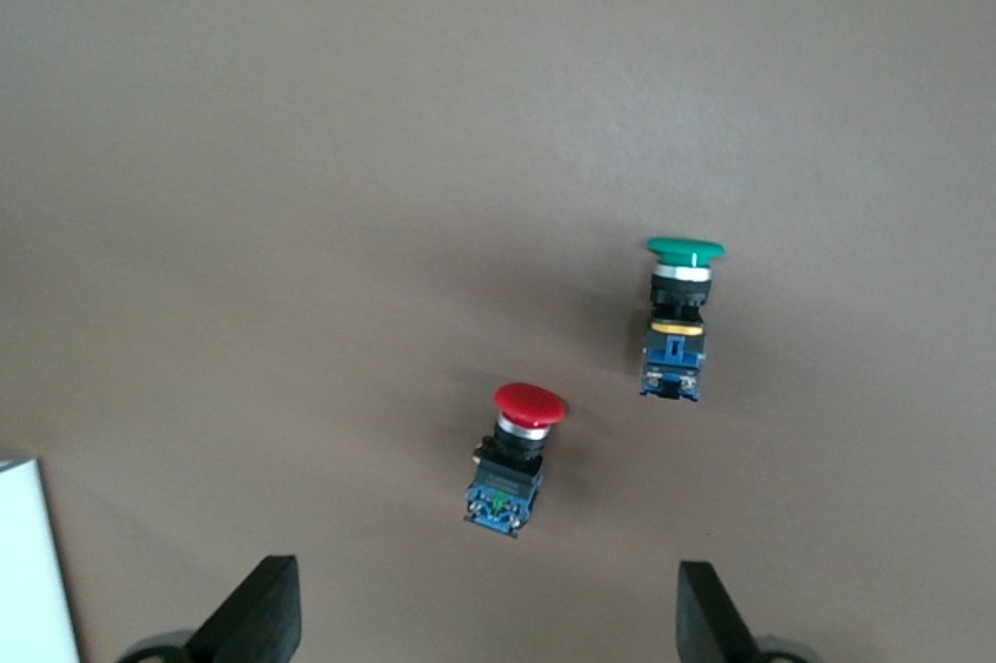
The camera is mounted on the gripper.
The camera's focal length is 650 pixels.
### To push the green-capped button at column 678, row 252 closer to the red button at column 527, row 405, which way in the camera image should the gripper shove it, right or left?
Left.

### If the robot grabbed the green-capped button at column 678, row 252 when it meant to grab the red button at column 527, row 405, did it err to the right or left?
Right.

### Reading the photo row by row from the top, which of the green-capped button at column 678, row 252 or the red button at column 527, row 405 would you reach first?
The green-capped button.

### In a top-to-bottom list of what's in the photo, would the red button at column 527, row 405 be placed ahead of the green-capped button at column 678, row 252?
No.

